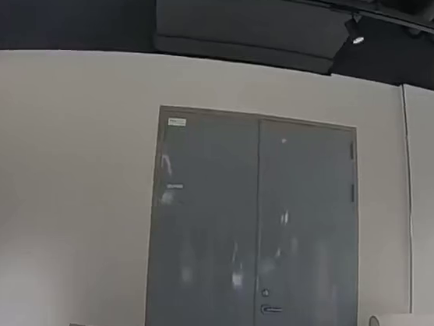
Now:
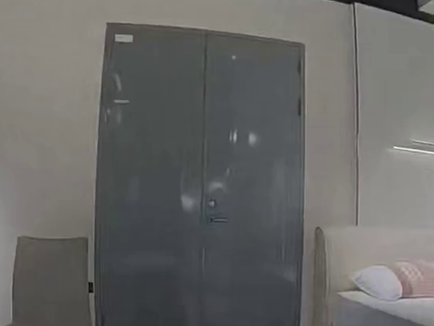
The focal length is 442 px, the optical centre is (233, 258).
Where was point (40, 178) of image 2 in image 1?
[91, 261]
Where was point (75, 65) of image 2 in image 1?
[129, 148]
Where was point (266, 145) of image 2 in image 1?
[318, 230]
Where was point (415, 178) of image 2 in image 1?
out of view
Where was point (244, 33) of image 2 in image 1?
[296, 118]
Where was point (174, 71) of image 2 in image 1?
[228, 156]
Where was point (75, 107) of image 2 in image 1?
[128, 190]
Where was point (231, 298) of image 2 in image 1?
out of view
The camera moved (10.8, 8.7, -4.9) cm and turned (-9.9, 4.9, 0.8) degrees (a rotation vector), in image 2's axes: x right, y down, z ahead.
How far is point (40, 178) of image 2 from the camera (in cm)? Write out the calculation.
Same point in image 1: (91, 261)
Lens distortion: too large to triangulate
Depth ≈ 268.2 cm
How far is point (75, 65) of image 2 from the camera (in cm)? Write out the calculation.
Same point in image 1: (129, 148)
Lens distortion: too large to triangulate
Depth ≈ 269.8 cm
